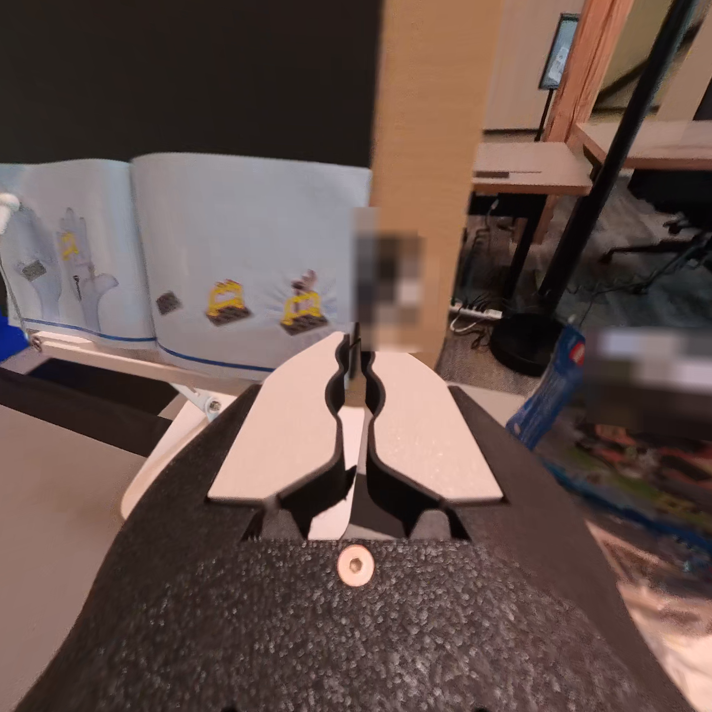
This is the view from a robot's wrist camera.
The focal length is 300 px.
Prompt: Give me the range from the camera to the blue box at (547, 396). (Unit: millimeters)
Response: 258 millimeters

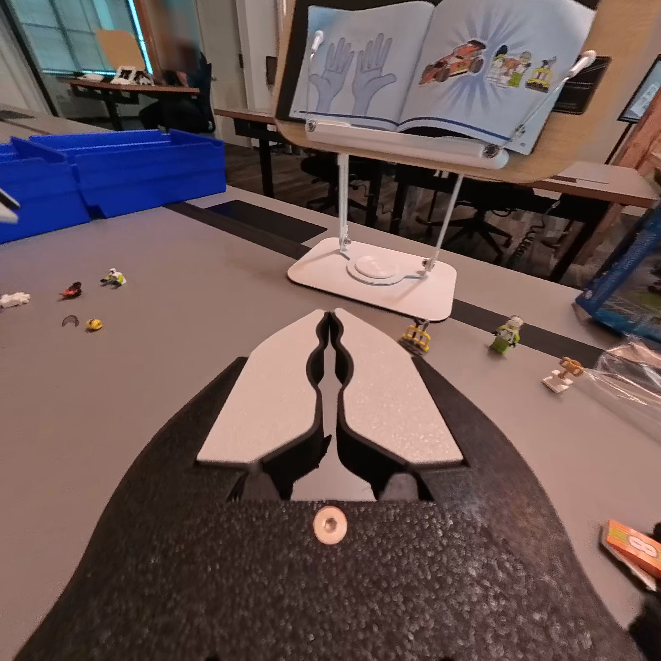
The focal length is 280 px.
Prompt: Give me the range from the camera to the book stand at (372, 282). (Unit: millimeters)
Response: 381 millimeters

